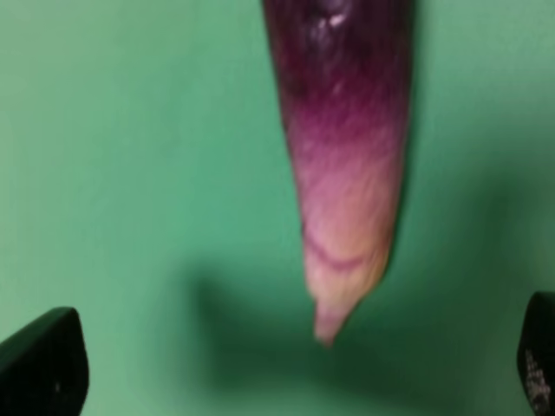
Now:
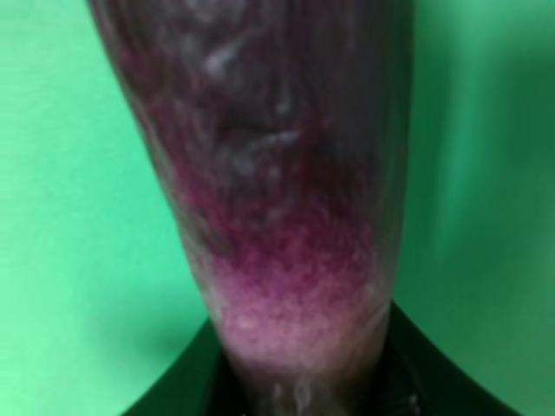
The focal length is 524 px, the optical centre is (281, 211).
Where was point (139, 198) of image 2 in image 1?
[250, 141]
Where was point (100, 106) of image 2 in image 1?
[230, 65]
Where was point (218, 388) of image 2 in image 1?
on the gripper
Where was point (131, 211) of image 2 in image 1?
[243, 152]
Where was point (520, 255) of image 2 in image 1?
[541, 188]
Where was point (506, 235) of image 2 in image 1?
[530, 171]
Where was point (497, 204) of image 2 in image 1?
[521, 145]
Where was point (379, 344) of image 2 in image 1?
on the gripper
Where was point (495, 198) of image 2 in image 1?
[520, 141]
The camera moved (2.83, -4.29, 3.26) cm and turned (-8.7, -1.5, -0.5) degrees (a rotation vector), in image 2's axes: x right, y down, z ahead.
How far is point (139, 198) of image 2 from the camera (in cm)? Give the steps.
In image 1: (250, 141)
Lens distortion: small
Without the rotation = (250, 141) rotated by (8.7, 1.5, 0.5) degrees = (264, 58)
Parallax in y = 58 - 198 = -140 px
Pixels from centre = 58 - 211 = -153 px
Depth = (focal length * move down - pixels from centre * move ahead) / parallax = (524 * (-4.29) - (-153) * 3.26) / (-140) = (-2247.96 - (-498.78)) / (-140) = -1749.18 / (-140) = 12.5 cm
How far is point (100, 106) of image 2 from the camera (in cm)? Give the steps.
In image 1: (230, 65)
Lens distortion: small
Without the rotation = (230, 65) rotated by (8.7, 1.5, 0.5) degrees = (243, -25)
Parallax in x = 243 - 100 = 143 px
Pixels from centre = 243 - 281 = -38 px
Depth = (focal length * move right - pixels from centre * move ahead) / parallax = (524 * 2.83 - (-38) * 3.26) / 143 = (1482.92 - (-123.88)) / 143 = 1606.8 / 143 = 11.2 cm
